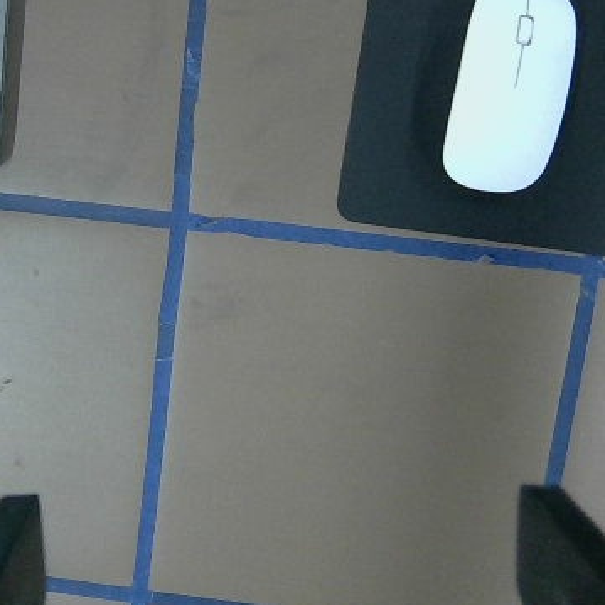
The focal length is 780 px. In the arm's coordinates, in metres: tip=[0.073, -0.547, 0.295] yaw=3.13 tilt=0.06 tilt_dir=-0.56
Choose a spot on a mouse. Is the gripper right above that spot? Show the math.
Mouse: at (514, 69)
Spot straight below the gripper: (267, 283)
Offset right in the image: about 0.132 m
Offset up in the image: about 0.117 m
Image right, in the arm's axes = (cos(yaw), sin(yaw)) = (cos(3.13), sin(3.13)) = (-1.000, 0.012)
Image up, in the arm's axes = (-sin(yaw), cos(yaw)) = (-0.012, -1.000)
Move = offset right * image right + offset up * image up = 0.132 * (-1.000, 0.012) + 0.117 * (-0.012, -1.000) = (-0.133, -0.115) m
Target = tip + move = (0.073, -0.547) + (-0.133, -0.115) = (-0.060, -0.662) m
Distance to move = sqrt((-0.133)^2 + (-0.115)^2) = 0.176 m
Lined up (within 0.02 m)? 0.176 >= 0.02, so no
